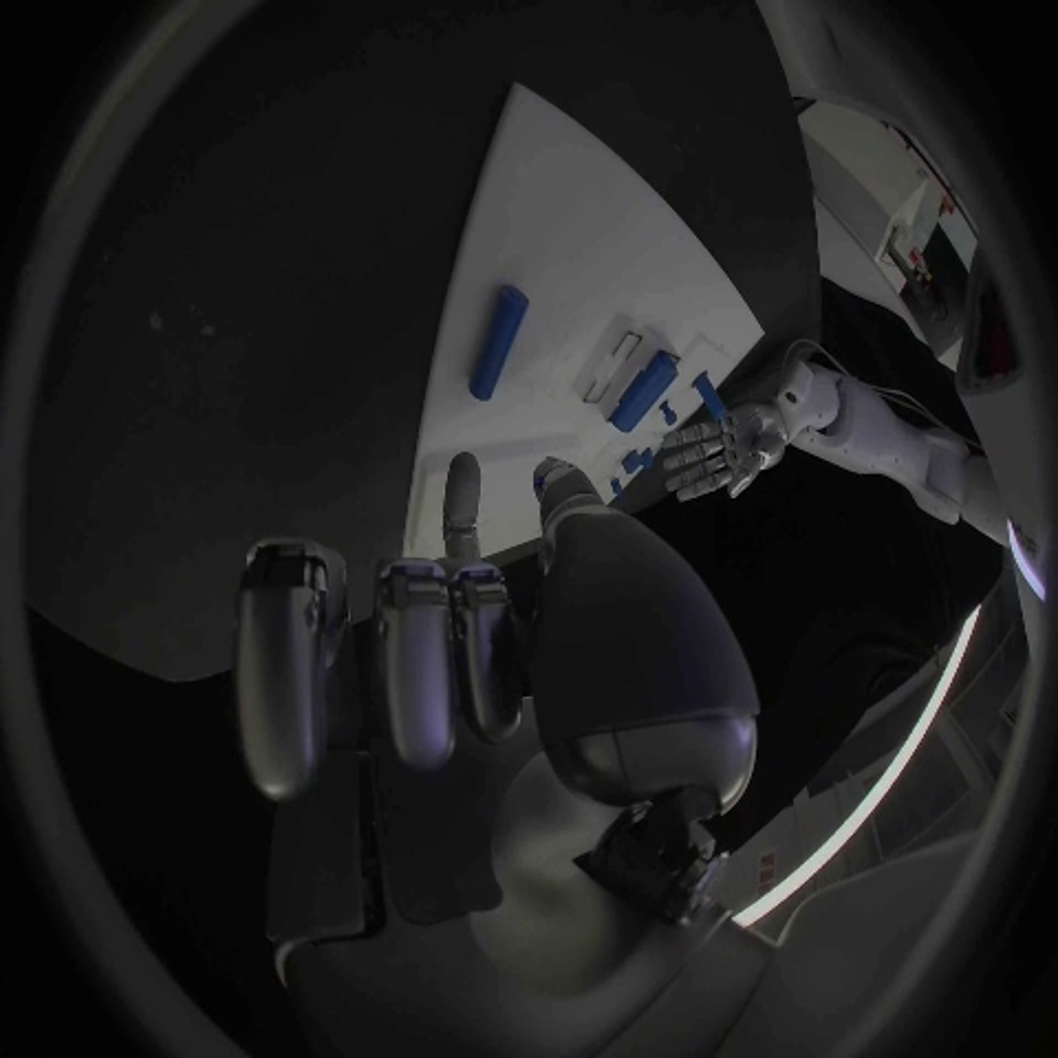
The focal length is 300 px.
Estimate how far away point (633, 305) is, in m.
0.163
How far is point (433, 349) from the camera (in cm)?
13.6
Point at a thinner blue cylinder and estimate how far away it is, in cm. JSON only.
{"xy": [508, 314], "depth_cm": 11.9}
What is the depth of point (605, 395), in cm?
23.1
